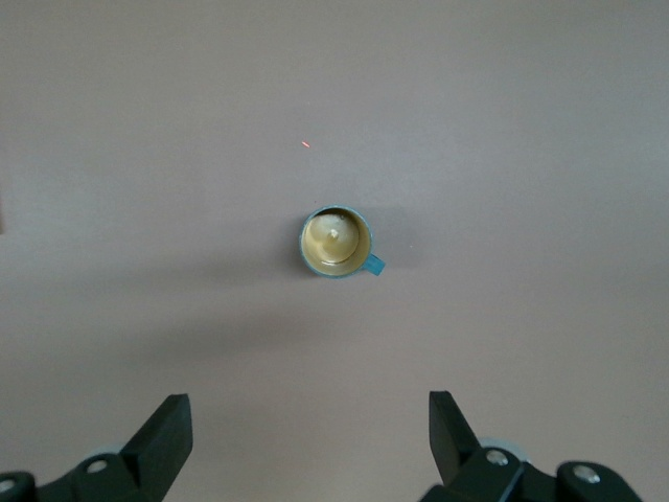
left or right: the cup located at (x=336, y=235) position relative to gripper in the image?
right
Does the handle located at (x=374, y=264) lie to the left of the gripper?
no
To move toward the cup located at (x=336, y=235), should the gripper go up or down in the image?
up
